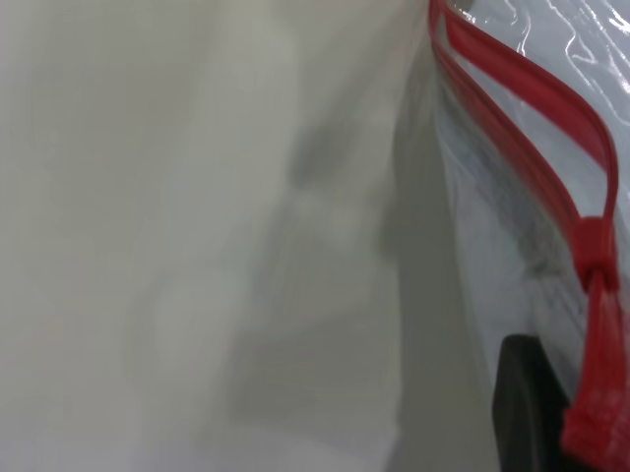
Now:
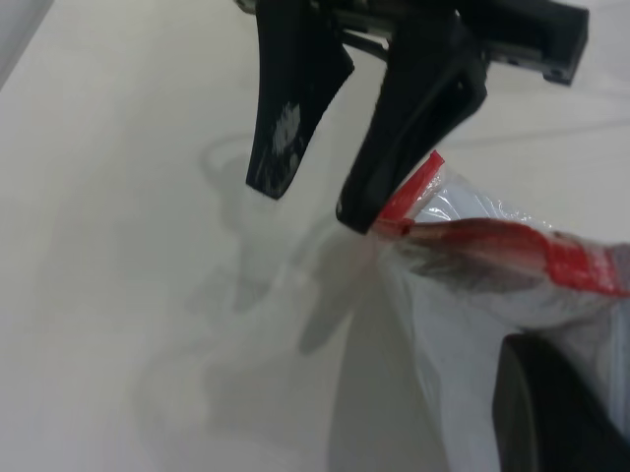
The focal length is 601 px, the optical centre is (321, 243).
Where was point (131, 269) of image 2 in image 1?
[161, 106]
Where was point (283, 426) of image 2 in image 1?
[352, 313]
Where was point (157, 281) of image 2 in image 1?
[193, 123]
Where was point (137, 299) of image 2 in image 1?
[168, 144]
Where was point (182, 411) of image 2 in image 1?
[222, 286]
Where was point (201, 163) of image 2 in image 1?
out of view
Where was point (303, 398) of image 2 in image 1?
[380, 280]
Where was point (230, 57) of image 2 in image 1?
out of view
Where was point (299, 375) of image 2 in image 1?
[375, 250]
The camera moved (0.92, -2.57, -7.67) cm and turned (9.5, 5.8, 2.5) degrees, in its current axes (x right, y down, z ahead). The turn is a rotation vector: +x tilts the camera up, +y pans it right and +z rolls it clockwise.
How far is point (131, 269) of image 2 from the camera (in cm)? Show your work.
In image 1: (161, 106)
Lens distortion: small
Corrected for the turn = (161, 106) rotated by (-9.5, -5.8, -2.5) degrees = (94, 214)
Disparity in y = 214 - 269 = -55 px
Pixels from centre = 214 - 243 = -29 px
Depth = (focal length * move down - pixels from centre * move ahead) / disparity = (601 * (-2.57) - (-29) * (-7.67)) / (-55) = (-1544.57 - 222.43) / (-55) = -1767 / (-55) = 32.1 cm
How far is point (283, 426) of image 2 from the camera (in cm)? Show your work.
In image 1: (352, 313)
Lens distortion: small
Corrected for the turn = (352, 313) rotated by (-9.5, -5.8, -2.5) degrees = (296, 417)
Disparity in x = 296 - 283 = 13 px
Pixels from centre = 296 - 321 = -25 px
Depth = (focal length * move right - pixels from centre * move ahead) / disparity = (601 * 0.92 - (-25) * (-7.67)) / 13 = (552.92 - 191.75) / 13 = 361.17 / 13 = 27.8 cm
